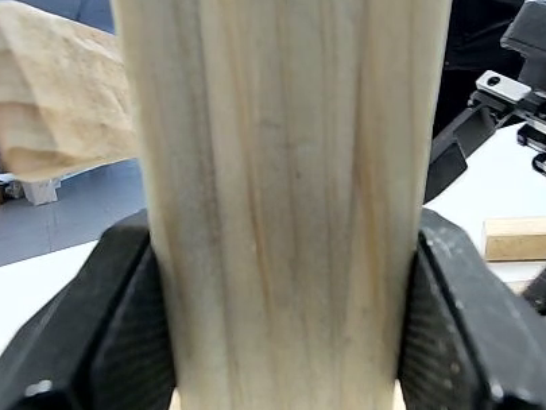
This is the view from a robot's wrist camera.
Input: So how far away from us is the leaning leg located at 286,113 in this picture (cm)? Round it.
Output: 6cm
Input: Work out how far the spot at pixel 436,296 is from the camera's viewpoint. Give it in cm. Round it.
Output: 6cm
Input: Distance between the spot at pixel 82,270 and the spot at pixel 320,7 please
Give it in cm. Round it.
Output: 5cm
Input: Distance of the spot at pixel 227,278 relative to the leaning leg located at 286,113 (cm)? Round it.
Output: 3cm
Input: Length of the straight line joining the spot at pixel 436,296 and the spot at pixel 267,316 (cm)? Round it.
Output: 3cm
